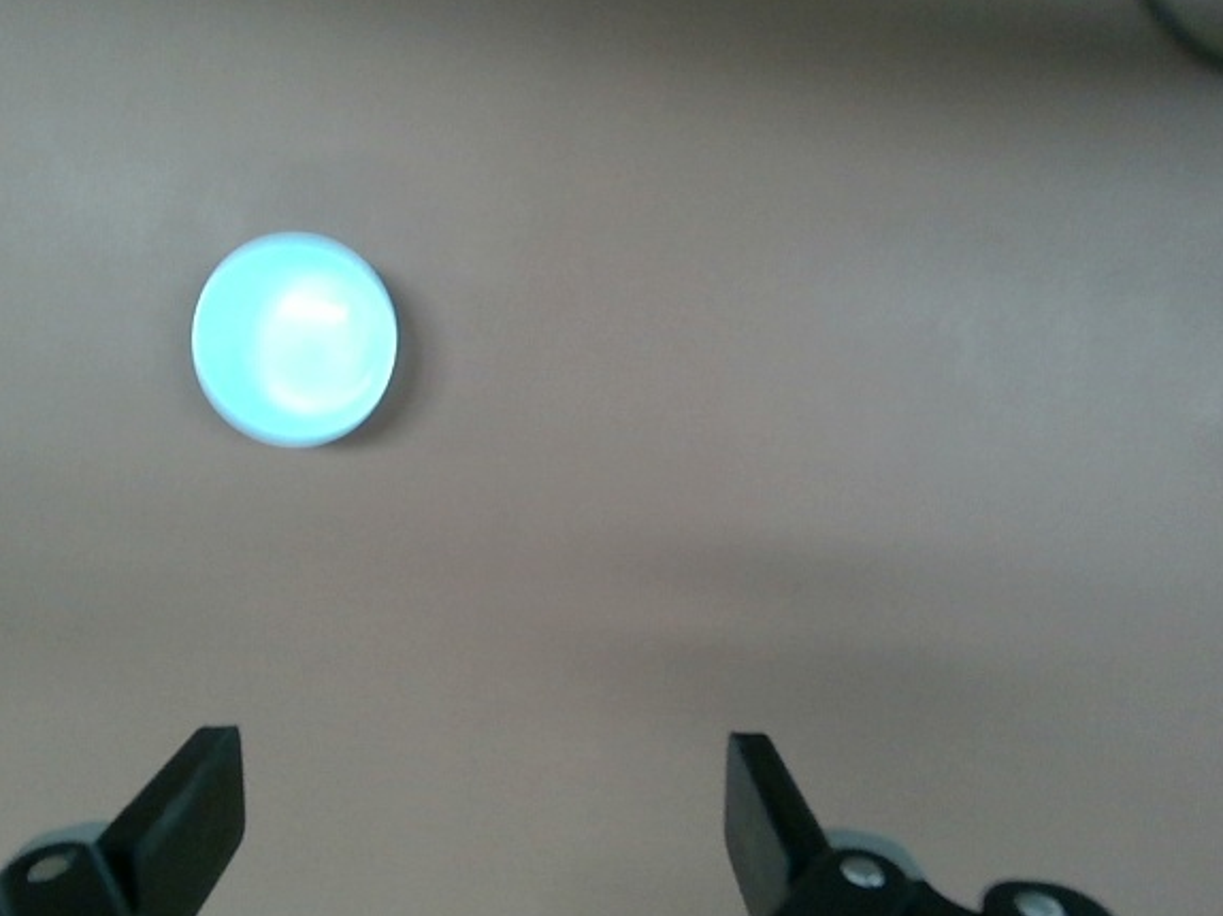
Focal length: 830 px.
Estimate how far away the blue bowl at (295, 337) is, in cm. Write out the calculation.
Physical span ~ 13.1 cm
Opposite edges: (295, 233), (295, 446)
Span in the image = 446 - 233 = 213 px
Depth = focal length * physical span / span in the image = 830 * 13.1 / 213 = 51.0 cm
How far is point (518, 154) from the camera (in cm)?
52.1
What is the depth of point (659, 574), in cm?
55.4
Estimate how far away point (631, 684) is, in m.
0.562
